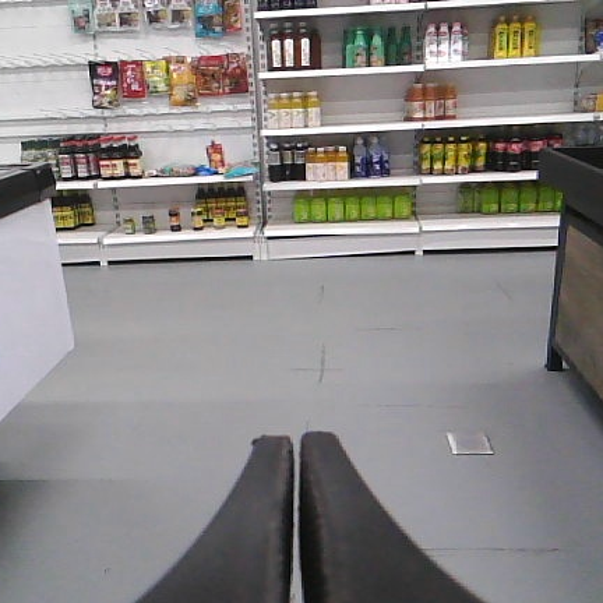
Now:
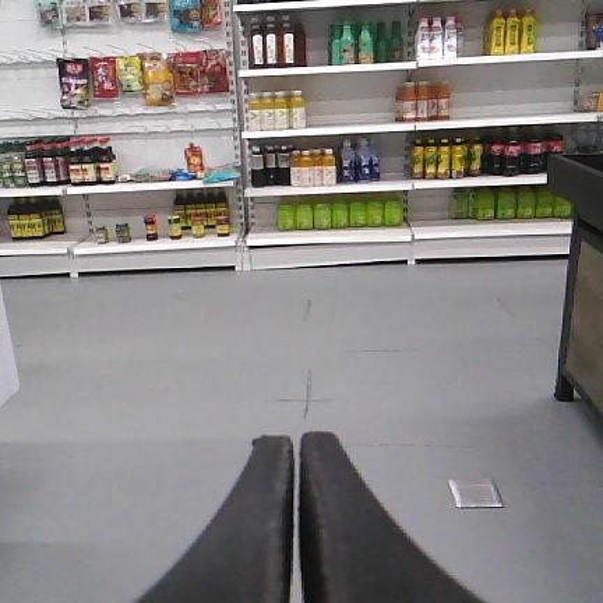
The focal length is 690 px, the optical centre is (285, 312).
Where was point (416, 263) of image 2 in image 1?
[423, 253]
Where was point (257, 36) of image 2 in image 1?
[275, 41]
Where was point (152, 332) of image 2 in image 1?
[179, 313]
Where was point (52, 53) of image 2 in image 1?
[84, 57]
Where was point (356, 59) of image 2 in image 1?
[368, 62]
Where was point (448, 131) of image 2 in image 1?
[454, 130]
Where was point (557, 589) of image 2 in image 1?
[536, 516]
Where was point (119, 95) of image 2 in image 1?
[146, 96]
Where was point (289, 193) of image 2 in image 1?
[304, 187]
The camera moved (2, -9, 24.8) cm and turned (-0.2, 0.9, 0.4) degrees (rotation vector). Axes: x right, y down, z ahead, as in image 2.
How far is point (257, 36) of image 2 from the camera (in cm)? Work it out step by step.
Same point in image 1: (275, 41)
Lens distortion: small
Corrected for the turn = (275, 41) rotated by (0.2, -0.9, -0.4) degrees = (262, 38)
Disparity in x = 262 − 257 = 5 px, too small to triangulate
Estimated depth ≈ 345.7 cm
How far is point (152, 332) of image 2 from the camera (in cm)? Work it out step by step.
Same point in image 1: (179, 313)
Lens distortion: small
Corrected for the turn = (179, 313) rotated by (0.2, -0.9, -0.4) degrees = (168, 311)
Disparity in y = 311 − 332 = -21 px
Pixels from centre = 311 − 312 = -1 px
Depth = (focal length × move down − pixels from centre × move ahead) ÷ disparity = (690 × (-9) − (-1) × 24.8) ÷ (-21) = (-6210 − (-24.8)) ÷ (-21) = -6185.2 ÷ (-21) = 294.5 cm
